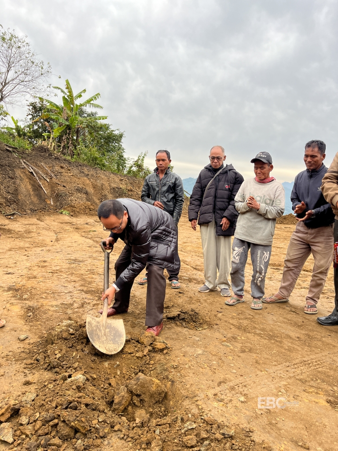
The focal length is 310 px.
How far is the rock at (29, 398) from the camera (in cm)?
209.0
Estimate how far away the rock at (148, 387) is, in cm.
216.2
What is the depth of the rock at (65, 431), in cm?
182.2
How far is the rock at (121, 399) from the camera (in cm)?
209.4
